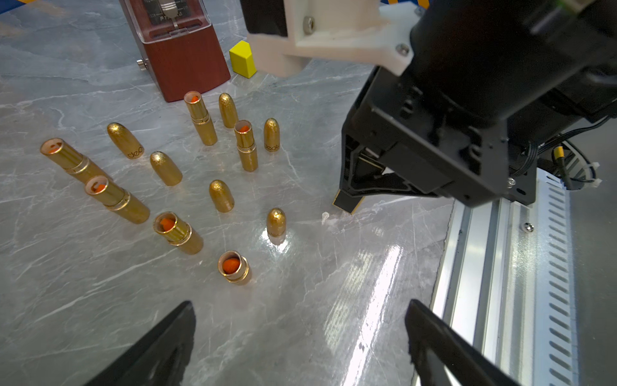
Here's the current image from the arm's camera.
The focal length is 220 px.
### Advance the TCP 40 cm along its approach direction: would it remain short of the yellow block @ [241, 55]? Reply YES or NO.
NO

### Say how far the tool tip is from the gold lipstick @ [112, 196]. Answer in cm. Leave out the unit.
17.4

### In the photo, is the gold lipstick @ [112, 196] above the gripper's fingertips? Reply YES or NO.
YES

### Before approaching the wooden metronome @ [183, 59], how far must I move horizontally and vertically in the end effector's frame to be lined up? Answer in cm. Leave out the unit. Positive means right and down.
[-14.0, -10.0]

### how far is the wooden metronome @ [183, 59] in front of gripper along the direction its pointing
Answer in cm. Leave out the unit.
23.1

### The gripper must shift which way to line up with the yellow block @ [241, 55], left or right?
left

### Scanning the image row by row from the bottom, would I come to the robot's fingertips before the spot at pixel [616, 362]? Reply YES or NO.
NO

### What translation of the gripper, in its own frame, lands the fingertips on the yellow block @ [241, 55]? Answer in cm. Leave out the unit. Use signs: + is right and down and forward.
[-8.2, -10.7, 27.6]

